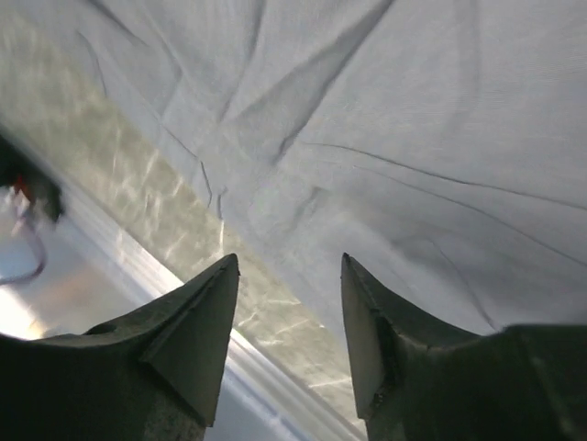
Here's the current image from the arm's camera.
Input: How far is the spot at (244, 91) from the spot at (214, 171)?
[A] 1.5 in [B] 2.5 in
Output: [B]
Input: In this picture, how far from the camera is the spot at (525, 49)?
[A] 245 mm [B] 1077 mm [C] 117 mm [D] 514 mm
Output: [C]
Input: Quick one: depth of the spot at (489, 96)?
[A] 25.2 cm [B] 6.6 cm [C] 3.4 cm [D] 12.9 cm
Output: [D]
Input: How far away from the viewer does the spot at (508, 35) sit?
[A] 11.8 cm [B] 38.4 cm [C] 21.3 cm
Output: [A]
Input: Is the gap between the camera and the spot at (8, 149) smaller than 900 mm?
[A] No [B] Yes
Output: [B]
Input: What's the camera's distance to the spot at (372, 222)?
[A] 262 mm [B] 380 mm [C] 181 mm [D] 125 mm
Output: [C]
